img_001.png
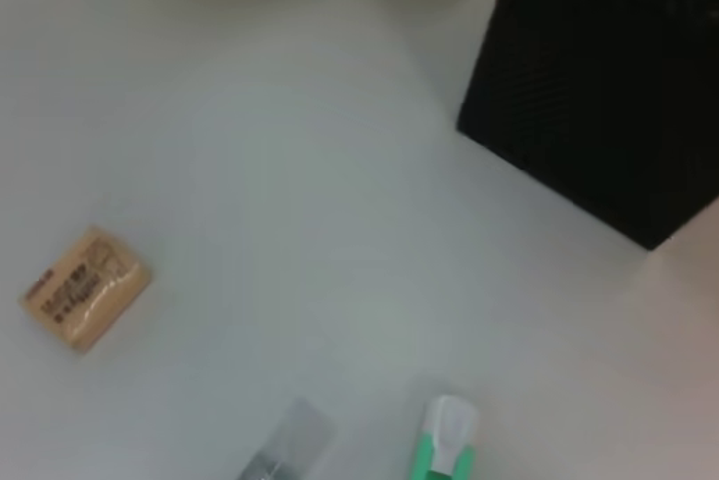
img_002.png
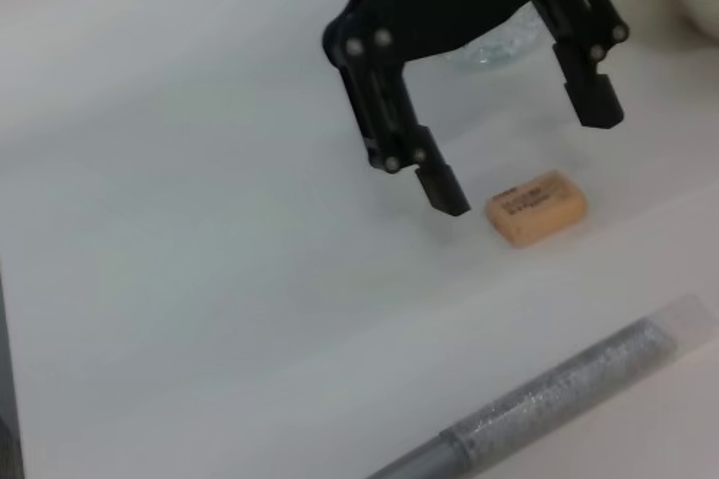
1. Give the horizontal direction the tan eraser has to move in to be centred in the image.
left
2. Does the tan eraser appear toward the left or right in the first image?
left
